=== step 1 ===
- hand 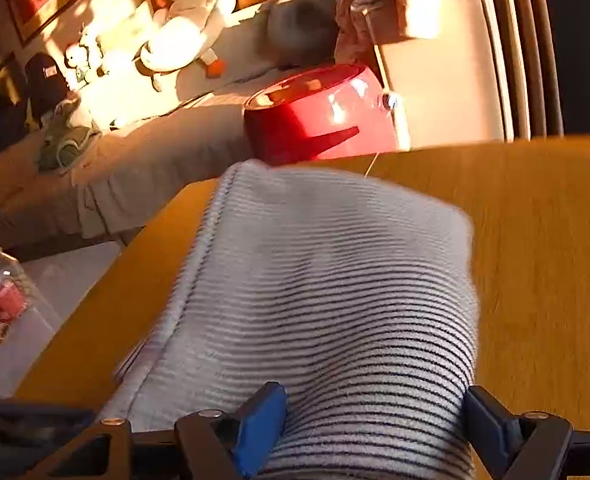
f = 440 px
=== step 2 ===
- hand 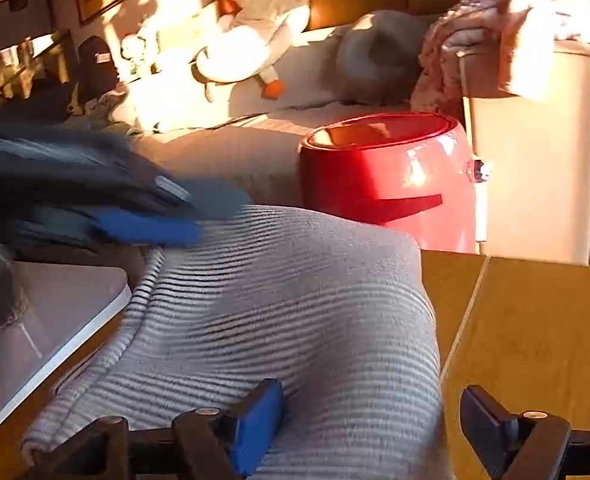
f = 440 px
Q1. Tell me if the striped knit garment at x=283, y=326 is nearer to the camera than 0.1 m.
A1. no

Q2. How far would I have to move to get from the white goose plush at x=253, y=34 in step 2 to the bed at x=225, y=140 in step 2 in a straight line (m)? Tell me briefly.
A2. Estimated: 0.536 m.

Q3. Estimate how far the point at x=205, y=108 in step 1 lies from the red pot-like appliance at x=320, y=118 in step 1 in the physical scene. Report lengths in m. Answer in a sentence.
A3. I'd say 0.794 m.

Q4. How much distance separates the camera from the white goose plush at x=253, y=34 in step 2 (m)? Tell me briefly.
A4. About 1.497 m.

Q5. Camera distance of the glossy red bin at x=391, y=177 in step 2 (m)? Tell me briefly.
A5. About 0.514 m from the camera.

